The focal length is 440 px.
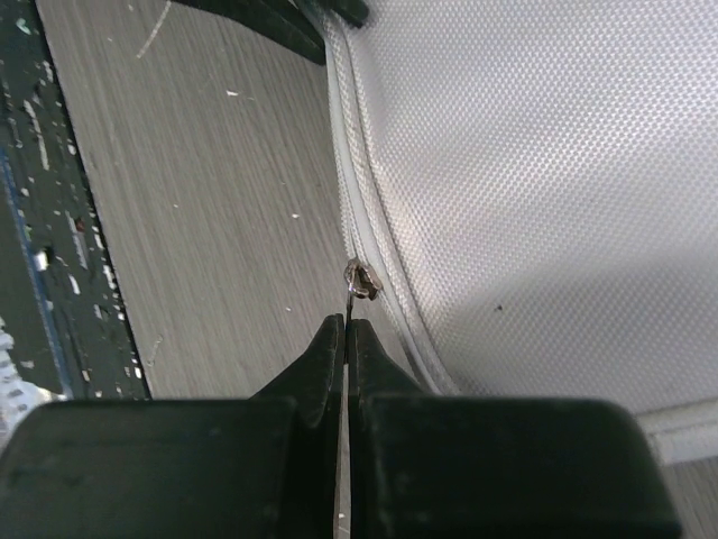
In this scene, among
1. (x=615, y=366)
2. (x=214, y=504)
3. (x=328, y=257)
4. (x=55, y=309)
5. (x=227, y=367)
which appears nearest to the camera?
(x=214, y=504)

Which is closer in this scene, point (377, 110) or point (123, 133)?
point (377, 110)

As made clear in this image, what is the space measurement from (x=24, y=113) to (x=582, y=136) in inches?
13.49

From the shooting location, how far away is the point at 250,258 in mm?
242

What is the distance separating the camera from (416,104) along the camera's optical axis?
4.99 inches

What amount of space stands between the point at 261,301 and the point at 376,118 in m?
0.14

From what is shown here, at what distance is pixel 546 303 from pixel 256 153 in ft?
0.58

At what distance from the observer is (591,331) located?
11.3cm

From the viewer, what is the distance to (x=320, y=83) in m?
0.23

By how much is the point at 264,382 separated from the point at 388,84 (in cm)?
17.2

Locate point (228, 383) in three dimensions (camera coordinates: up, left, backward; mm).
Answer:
(-62, 71, -249)

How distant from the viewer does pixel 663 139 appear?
107 millimetres

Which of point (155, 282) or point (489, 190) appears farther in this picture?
point (155, 282)

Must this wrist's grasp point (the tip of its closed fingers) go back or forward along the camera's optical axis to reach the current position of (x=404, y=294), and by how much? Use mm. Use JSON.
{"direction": "back", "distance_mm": 24}

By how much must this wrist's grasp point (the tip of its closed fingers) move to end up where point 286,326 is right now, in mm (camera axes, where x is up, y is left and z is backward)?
(-10, 33, -87)

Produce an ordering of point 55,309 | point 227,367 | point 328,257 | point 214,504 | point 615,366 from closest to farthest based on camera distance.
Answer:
point 214,504 → point 615,366 → point 328,257 → point 227,367 → point 55,309

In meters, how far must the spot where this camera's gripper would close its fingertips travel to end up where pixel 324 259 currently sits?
0.08

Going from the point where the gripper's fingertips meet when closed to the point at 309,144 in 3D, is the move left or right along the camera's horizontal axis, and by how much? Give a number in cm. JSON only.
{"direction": "left", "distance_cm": 2.1}

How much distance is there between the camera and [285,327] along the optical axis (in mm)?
236

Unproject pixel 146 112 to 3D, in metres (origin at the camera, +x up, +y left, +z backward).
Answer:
(0.097, 0.124, -0.262)

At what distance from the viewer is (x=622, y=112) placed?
0.11 m

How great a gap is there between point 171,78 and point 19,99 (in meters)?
0.13

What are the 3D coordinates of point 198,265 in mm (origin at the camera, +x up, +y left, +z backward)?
(5, 89, -253)

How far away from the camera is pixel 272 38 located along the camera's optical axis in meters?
0.12

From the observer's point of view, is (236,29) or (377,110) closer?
(377,110)

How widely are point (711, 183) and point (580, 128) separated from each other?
3.3 centimetres

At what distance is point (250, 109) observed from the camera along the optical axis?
0.24 meters
